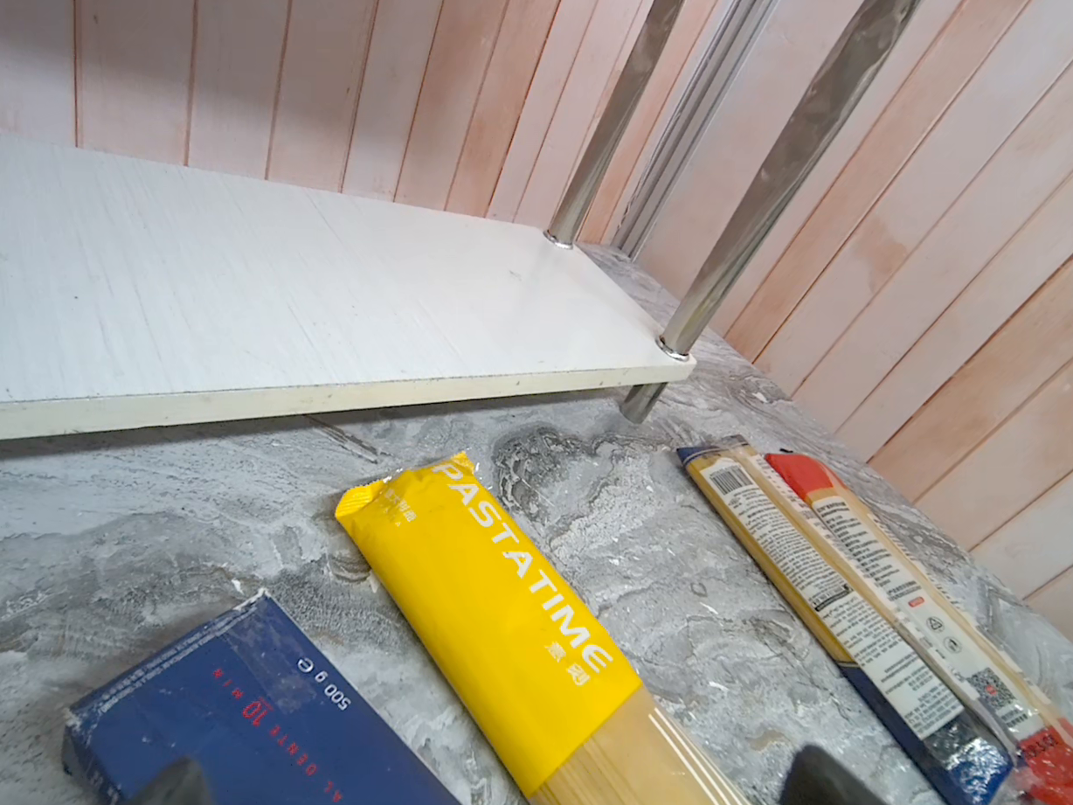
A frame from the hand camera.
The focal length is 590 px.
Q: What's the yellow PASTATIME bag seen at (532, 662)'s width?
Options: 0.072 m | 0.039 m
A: 0.072 m
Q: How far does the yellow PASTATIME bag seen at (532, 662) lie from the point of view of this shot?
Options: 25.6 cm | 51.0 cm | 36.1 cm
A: 25.6 cm
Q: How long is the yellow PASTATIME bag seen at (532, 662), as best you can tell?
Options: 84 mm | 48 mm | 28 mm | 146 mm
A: 146 mm
